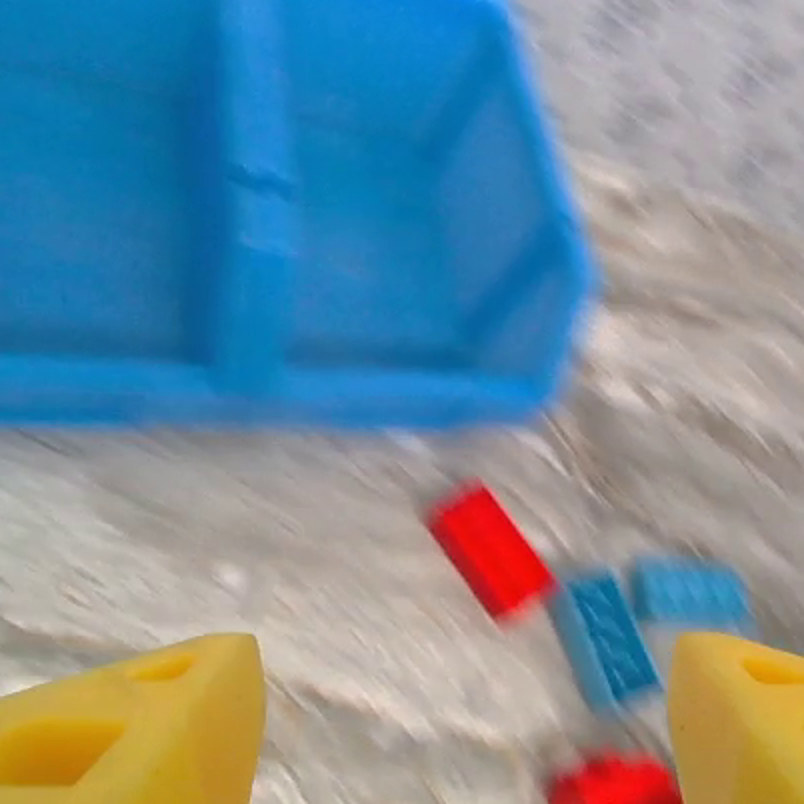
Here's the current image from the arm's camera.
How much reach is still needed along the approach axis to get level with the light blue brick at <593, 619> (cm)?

approx. 22.6 cm

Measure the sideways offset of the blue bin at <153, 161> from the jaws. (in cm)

17.0 cm to the left

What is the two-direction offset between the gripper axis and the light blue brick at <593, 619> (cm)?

6.4 cm to the right; 19.7 cm down

